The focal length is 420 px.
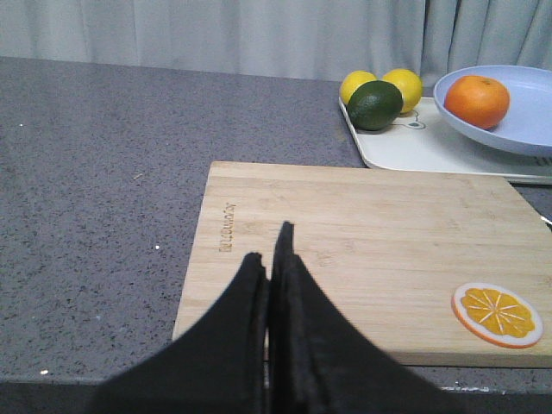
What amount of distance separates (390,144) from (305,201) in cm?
22.2

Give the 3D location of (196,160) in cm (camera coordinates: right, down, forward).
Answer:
(-9.5, -3.2, 49.6)

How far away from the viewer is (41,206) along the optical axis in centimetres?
39.7

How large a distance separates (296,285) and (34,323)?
0.848 feet

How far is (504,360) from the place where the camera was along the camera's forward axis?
0.276 metres

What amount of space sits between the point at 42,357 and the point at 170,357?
0.247m

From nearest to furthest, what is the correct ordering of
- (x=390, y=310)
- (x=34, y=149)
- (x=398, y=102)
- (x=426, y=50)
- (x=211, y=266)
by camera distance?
(x=390, y=310) → (x=211, y=266) → (x=34, y=149) → (x=398, y=102) → (x=426, y=50)

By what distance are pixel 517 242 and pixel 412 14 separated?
0.503m

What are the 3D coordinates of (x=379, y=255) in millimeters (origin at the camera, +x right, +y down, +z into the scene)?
(84, 55, 346)

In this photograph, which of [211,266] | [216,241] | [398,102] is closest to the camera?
[211,266]

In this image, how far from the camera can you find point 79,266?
33.2cm

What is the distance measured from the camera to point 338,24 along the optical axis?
0.759 m

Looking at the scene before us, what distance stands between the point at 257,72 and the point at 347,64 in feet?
0.557

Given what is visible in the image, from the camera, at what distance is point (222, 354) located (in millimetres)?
69

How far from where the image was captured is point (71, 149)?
1.627 feet

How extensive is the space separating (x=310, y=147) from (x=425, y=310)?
0.292 metres

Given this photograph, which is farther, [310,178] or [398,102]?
[398,102]

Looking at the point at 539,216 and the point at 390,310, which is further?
the point at 539,216

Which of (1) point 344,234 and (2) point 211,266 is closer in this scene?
(2) point 211,266

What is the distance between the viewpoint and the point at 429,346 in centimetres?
27.4

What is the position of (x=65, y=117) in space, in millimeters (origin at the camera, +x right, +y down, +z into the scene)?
(-284, -94, 574)

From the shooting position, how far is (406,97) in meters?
0.630

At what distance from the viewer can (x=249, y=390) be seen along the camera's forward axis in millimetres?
62
